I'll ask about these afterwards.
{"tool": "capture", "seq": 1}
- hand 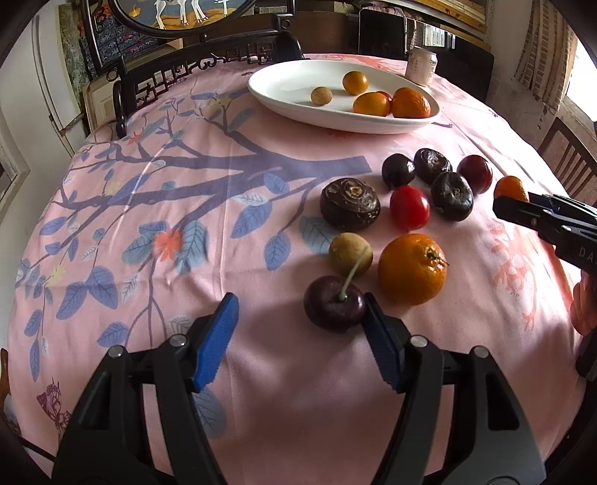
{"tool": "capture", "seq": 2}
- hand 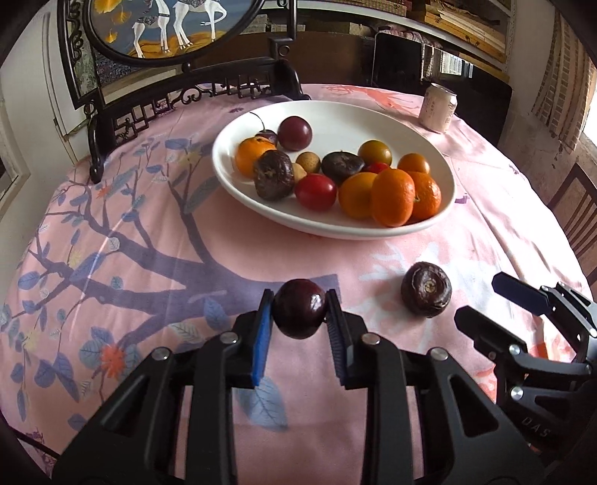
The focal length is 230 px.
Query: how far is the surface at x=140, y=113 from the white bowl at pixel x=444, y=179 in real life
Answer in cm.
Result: 45.1
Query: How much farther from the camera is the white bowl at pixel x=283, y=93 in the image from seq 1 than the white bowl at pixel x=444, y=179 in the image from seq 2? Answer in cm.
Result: 7.0
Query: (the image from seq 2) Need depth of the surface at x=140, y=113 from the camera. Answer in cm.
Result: 27.8
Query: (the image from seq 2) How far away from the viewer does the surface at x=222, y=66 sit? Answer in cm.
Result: 29.1
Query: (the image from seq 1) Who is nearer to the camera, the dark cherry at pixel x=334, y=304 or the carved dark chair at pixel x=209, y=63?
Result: dark cherry
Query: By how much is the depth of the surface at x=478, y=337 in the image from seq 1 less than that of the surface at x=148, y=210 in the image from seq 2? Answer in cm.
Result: 9.4
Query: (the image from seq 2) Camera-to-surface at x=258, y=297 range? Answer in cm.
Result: 14.8
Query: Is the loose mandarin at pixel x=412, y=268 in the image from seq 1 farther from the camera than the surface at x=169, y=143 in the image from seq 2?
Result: No.
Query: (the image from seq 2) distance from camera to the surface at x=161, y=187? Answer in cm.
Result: 21.7
